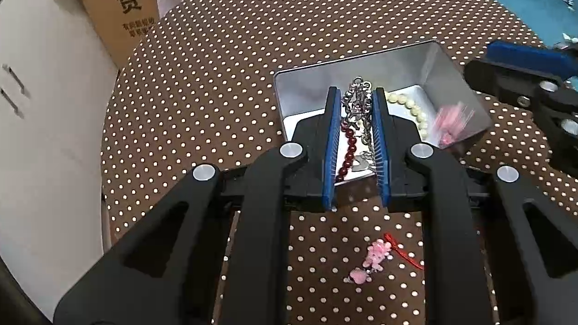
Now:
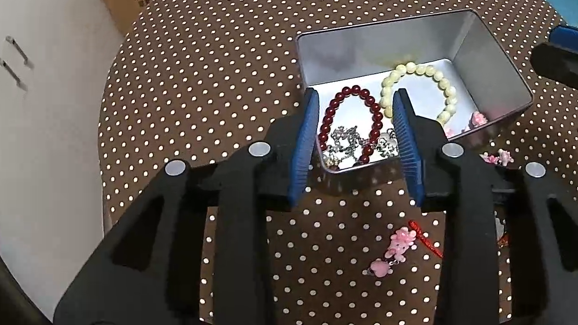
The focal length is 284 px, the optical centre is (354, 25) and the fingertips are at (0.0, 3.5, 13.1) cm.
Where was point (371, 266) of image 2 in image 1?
[351, 274]
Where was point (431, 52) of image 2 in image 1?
[403, 80]
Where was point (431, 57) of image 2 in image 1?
[403, 85]
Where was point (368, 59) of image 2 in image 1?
[342, 91]
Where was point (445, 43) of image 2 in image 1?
[415, 71]
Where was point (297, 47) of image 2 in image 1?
[275, 83]
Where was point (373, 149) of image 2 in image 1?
[348, 169]
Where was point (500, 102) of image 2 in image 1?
[466, 124]
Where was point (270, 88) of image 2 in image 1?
[256, 119]
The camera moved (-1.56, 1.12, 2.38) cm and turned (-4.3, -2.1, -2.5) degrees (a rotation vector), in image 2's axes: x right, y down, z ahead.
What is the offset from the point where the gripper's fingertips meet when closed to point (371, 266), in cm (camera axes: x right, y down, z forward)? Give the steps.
In image 1: (351, 274)
Lens distortion: too large to triangulate
Depth ≈ 13.3 cm
Right of the camera ≈ 1.1 cm
Down from the camera ≈ 15.5 cm
From the fingertips = (right, down, depth) - fingertips = (1.1, 15.5, 13.3) - (0.0, 3.5, 13.1) = (1.1, 12.0, 0.2) cm
Between the fingers? no
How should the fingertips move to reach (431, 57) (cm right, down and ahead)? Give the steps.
In image 1: (403, 85)
Lens distortion: too large to triangulate
Depth ≈ 25.3 cm
Right of the camera = (x - centre x) * depth / focal length = (431 - 354) * 25.3 / 284 = 6.9 cm
Down from the camera = (y - centre y) * depth / focal length = (57 - 25) * 25.3 / 284 = 2.9 cm
From the fingertips = (right, down, depth) - fingertips = (6.9, 2.9, 25.3) - (0.0, 3.5, 13.1) = (6.9, -0.6, 12.2) cm
Between the fingers? no
